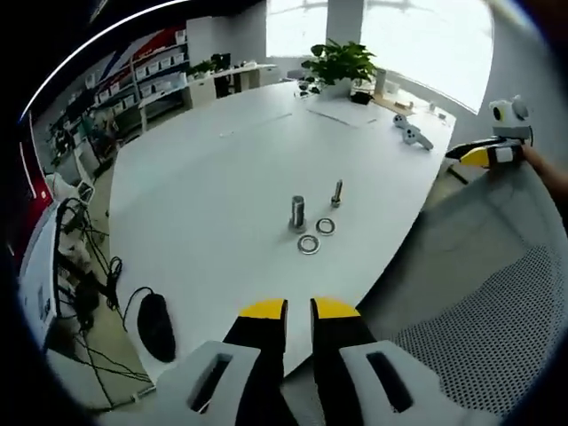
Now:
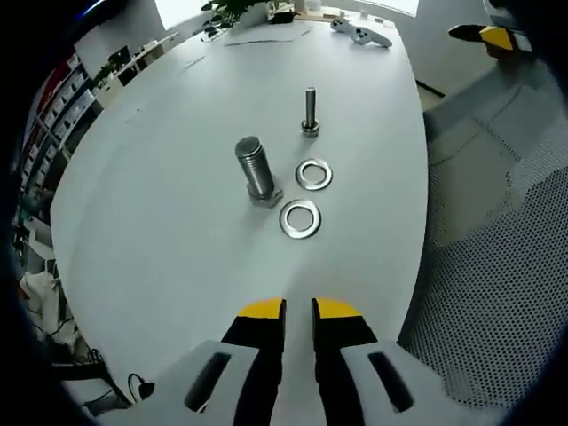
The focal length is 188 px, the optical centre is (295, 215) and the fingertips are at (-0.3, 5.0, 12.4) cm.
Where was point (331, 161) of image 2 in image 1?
[339, 224]
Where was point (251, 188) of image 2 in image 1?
[291, 220]
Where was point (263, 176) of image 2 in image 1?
[299, 216]
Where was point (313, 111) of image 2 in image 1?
[339, 193]
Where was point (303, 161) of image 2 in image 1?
[323, 218]
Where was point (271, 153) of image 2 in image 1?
[308, 208]
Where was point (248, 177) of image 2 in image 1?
[292, 214]
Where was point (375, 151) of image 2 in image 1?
[369, 227]
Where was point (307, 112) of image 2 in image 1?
[336, 192]
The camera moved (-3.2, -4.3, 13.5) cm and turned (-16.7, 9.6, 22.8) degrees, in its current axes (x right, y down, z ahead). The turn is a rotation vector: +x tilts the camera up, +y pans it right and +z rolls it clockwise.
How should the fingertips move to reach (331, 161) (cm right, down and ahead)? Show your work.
In image 1: (339, 224)
Lens distortion: small
Corrected for the turn = (339, 224) rotated by (16.7, -9.6, -22.8) degrees = (297, 158)
Disparity in x = 297 − 331 = -34 px
Pixels from centre = 297 − 295 = 2 px
Depth = (focal length × move right − pixels from centre × move ahead) / disparity = (188 × (-3.2) − 2 × 13.5) / (-34) = (-601.6 − 27) / (-34) = -628.6 / (-34) = 18.5 cm
Right of the camera ≈ 3.7 cm
Down from the camera ≈ -5.5 cm
From the fingertips = (right, down, depth) − fingertips = (3.7, -5.5, 18.5) − (-0.3, 5.0, 12.4) = (4.0, -10.5, 6.1) cm
Would closing now pinch that exact spot? no
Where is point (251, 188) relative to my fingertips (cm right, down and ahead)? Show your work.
In image 1: (291, 220)
Lens distortion: small
Corrected for the turn = (291, 220) rotated by (16.7, -9.6, -22.8) degrees = (250, 173)
Disparity in y = 173 − 188 = -15 px
Pixels from centre = 173 − 215 = -42 px
Depth = (focal length × move down − pixels from centre × move ahead) / disparity = (188 × (-4.3) − (-42) × 13.5) / (-15) = (-808.4 − (-567)) / (-15) = -241.4 / (-15) = 16.1 cm
Right of the camera ≈ -3.9 cm
Down from the camera ≈ -2.4 cm
From the fingertips = (right, down, depth) − fingertips = (-3.9, -2.4, 16.1) − (-0.3, 5.0, 12.4) = (-3.6, -7.4, 3.7) cm
Would closing now pinch that exact spot? no
